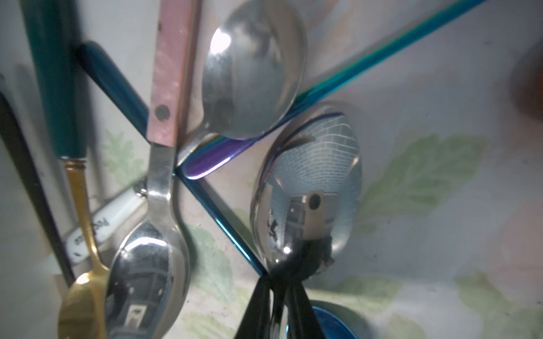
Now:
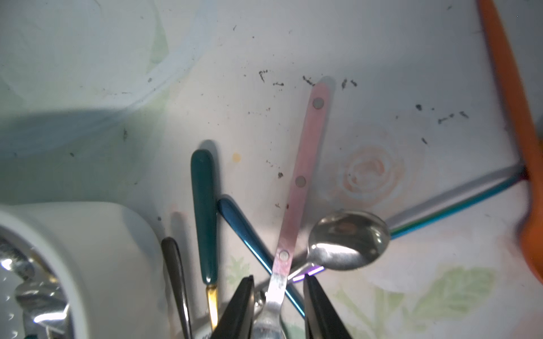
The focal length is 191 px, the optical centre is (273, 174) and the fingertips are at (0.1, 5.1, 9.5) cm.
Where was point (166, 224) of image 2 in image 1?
[12, 84]
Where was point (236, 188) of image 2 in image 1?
[103, 30]
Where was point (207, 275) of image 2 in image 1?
[61, 148]
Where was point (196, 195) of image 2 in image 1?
[29, 31]
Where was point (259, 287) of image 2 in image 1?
[145, 173]
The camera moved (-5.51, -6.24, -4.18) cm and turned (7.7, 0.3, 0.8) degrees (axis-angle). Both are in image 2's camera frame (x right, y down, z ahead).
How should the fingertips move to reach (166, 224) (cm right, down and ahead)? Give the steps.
Match in image 1: (12, 84)
Lens distortion: small
Corrected for the turn = (12, 84) rotated by (-7.7, -0.3, -0.8) degrees = (21, 117)
Parallax in x = 21 - 166 = -145 px
Pixels from centre = 21 - 273 = -252 px
Depth = (focal length * move right - pixels from centre * move ahead) / parallax = (191 * (-5.51) - (-252) * (-4.18)) / (-145) = (-1052.41 - 1053.36) / (-145) = -2105.77 / (-145) = 14.5 cm
Right of the camera: about -8.1 cm
Down from the camera: about 3.6 cm
Offset = (right, down, depth) - fingertips = (-8.1, 3.6, 14.5) - (0.1, 5.1, 9.5) = (-8.2, -1.5, 5.0) cm
If I closed now, would that point be between the fingertips? no
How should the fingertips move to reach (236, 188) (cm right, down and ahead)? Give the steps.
Match in image 1: (103, 30)
Lens distortion: small
Corrected for the turn = (103, 30) rotated by (-7.7, -0.3, -0.8) degrees = (114, 68)
Parallax in x = 114 - 236 = -122 px
Pixels from centre = 114 - 273 = -159 px
Depth = (focal length * move right - pixels from centre * move ahead) / parallax = (191 * (-5.51) - (-159) * (-4.18)) / (-122) = (-1052.41 - 664.62) / (-122) = -1717.03 / (-122) = 14.1 cm
Right of the camera = (x - centre x) * depth / focal length = (236 - 273) * 14.1 / 191 = -2.7 cm
Down from the camera = (y - centre y) * depth / focal length = (188 - 174) * 14.1 / 191 = 1.0 cm
Offset = (right, down, depth) - fingertips = (-2.7, 1.0, 14.1) - (0.1, 5.1, 9.5) = (-2.8, -4.1, 4.6) cm
If I closed now, would that point be between the fingertips? no
